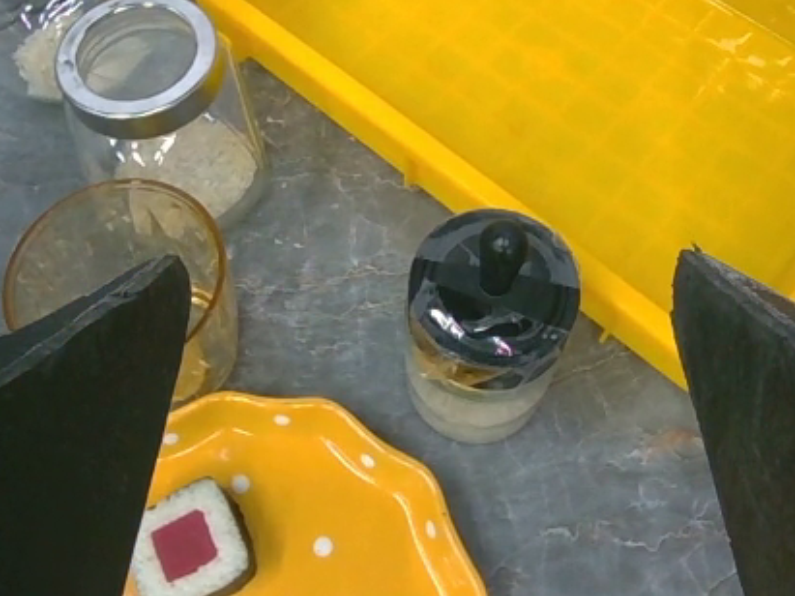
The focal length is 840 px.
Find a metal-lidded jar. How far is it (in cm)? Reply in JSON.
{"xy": [163, 126], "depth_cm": 34.7}
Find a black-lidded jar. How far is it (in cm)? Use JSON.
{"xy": [492, 289], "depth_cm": 29.1}
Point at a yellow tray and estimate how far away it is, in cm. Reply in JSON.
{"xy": [618, 66], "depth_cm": 48.3}
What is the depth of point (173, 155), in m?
0.361
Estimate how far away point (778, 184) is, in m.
0.446
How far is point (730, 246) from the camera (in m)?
0.427
